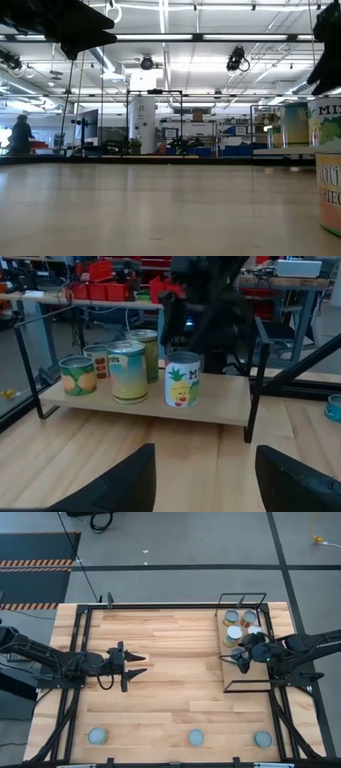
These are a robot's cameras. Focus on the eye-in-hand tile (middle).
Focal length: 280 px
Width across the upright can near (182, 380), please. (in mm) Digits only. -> 59
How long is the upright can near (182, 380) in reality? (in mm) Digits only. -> 98
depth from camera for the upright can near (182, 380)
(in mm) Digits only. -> 471
